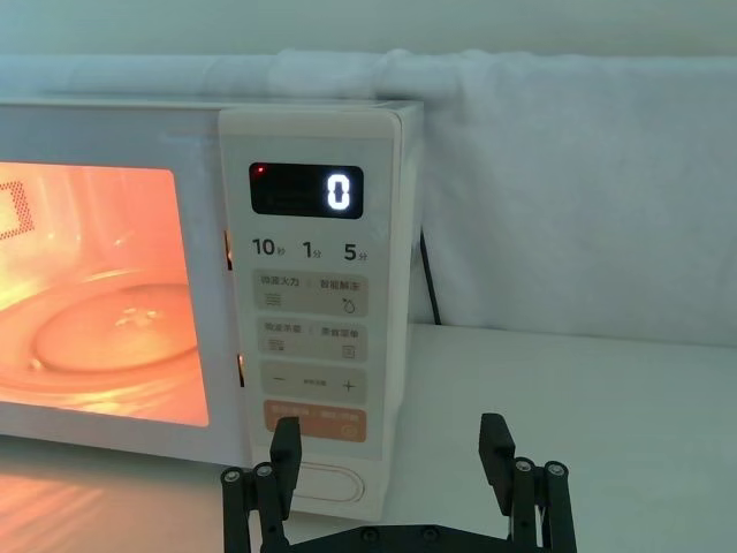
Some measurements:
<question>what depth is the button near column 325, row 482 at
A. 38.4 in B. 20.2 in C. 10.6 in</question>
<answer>C</answer>
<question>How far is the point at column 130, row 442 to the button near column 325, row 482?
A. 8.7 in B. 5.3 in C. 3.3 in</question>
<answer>B</answer>
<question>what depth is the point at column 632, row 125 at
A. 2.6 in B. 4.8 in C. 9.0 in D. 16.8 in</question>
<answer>D</answer>
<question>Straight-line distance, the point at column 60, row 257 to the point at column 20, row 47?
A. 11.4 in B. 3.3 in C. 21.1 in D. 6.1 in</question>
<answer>A</answer>
